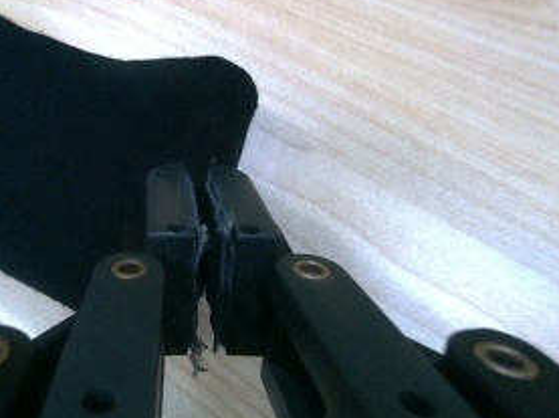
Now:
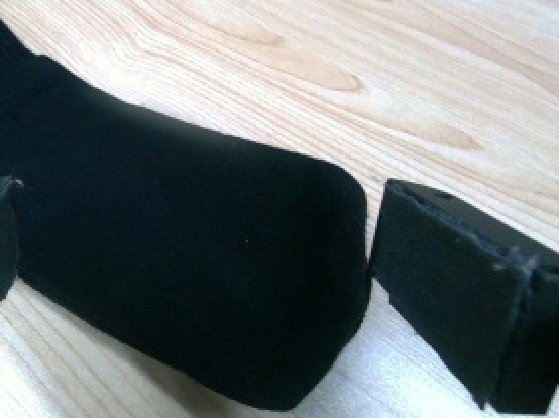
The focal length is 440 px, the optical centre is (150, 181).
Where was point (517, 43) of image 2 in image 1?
out of view
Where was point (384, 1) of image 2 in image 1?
out of view
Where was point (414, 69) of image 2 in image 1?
out of view
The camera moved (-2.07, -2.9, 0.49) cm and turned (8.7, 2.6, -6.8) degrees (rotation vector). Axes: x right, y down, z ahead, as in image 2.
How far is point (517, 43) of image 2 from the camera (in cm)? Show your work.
Same point in image 1: out of view, so can't triangulate
Depth ≈ 20.3 cm
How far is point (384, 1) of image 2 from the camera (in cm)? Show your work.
Same point in image 1: out of view, so can't triangulate
Depth ≈ 22.2 cm
